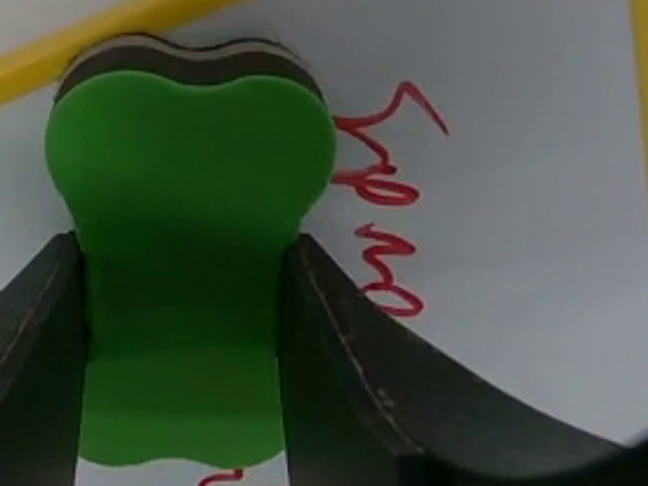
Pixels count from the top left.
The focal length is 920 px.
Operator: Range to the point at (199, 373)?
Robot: I'd estimate 6.0 in.
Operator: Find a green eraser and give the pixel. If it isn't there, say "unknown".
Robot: (182, 258)
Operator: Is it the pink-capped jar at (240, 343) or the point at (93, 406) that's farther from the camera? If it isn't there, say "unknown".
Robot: unknown
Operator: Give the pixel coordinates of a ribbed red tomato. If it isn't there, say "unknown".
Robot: unknown
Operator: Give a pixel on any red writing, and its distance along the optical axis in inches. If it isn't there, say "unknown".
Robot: (392, 239), 7.0 in
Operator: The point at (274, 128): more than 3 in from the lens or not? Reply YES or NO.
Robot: YES.
